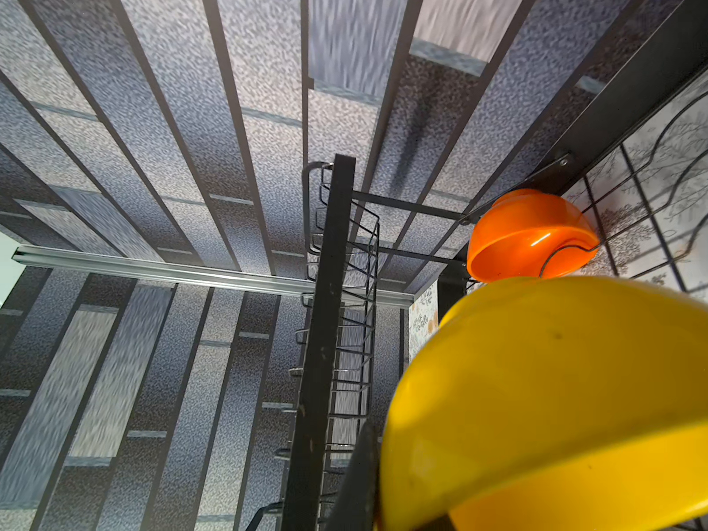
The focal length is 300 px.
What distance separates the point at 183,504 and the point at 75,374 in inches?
14.02

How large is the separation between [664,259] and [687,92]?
0.110 m

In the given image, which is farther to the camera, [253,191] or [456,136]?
[253,191]

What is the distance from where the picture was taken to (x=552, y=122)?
33.1 cm

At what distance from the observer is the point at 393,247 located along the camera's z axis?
632 mm

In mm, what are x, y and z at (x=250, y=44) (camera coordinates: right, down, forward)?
(-103, -208, 314)

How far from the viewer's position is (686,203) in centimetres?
18.5

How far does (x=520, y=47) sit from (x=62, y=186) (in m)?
0.721

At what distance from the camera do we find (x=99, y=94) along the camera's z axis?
1.285 ft

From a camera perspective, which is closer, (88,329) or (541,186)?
(541,186)

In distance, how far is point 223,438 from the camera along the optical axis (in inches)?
27.67

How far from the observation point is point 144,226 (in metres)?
0.657

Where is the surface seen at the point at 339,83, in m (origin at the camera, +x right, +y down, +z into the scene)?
(-0.014, -0.189, 0.336)

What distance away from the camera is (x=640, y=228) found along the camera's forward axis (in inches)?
8.30

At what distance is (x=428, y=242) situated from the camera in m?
0.602

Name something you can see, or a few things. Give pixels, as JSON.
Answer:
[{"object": "yellow bowl", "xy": [599, 390]}, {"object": "orange bowl", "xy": [526, 234]}]

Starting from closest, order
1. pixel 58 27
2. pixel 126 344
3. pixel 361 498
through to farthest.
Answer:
pixel 361 498 < pixel 58 27 < pixel 126 344

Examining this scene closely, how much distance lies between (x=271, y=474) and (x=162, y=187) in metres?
0.594
